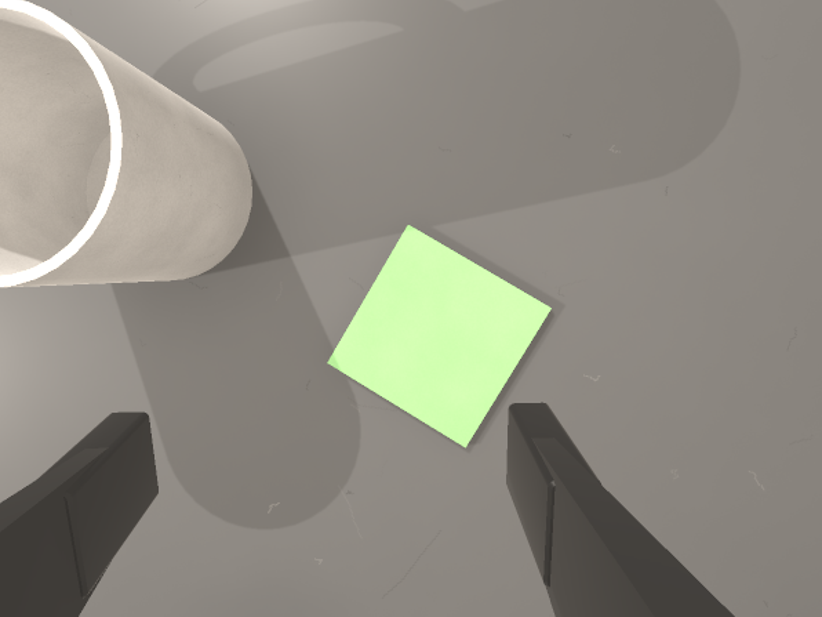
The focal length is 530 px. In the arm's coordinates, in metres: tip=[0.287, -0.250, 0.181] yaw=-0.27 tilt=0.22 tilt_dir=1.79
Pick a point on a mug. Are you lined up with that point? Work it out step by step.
Mug: pixel (59, 160)
Where the gripper would land: (388, 357)
Gap right in the picture ≈ -0.131 m
Gap up in the picture ≈ 0.084 m
Picture right, in the arm's axes = (cos(yaw), sin(yaw)) = (cos(-0.27), sin(-0.27)) = (0.964, -0.267)
Picture up, in the arm's axes = (-sin(yaw), cos(yaw)) = (0.267, 0.964)
Move = gap right × picture right + gap up × picture up = -0.131 × (0.964, -0.267) + 0.084 × (0.267, 0.964) = (-0.104, 0.116) m
Target = tip + move = (0.287, -0.250) + (-0.104, 0.116) = (0.183, -0.134) m
Length of the move = √((-0.104)² + 0.116²) = 0.156 m
Lined up (within 0.02 m)? 0.156 ≥ 0.02, so no
